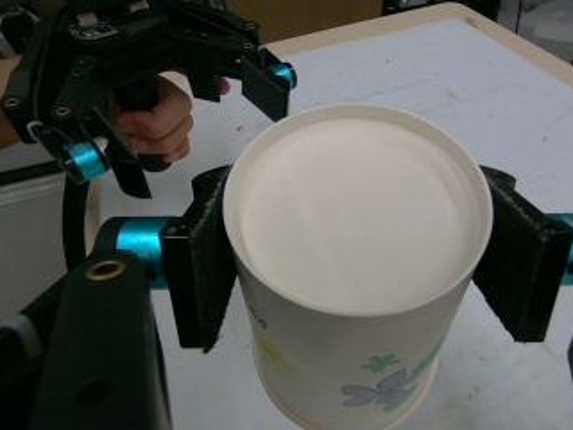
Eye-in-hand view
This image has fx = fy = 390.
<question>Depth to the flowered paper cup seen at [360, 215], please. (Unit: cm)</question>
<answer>8.7 cm</answer>
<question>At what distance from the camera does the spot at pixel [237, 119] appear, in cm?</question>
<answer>42.8 cm</answer>
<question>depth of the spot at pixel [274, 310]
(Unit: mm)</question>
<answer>82 mm</answer>
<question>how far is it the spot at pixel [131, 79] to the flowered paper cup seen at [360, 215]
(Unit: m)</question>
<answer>0.183 m</answer>
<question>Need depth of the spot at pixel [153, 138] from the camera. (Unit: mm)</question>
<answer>259 mm</answer>
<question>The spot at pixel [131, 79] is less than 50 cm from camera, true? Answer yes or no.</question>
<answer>Yes</answer>
